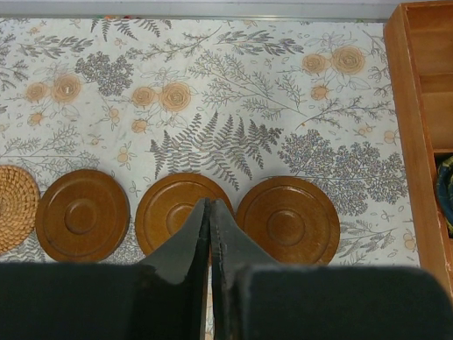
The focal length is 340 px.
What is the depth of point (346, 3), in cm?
44.1
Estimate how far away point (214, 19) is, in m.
0.45
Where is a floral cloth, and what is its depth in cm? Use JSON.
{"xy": [239, 102], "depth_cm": 41.4}
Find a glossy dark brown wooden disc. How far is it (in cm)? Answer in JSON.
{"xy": [290, 217], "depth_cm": 36.5}
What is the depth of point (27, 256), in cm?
39.1
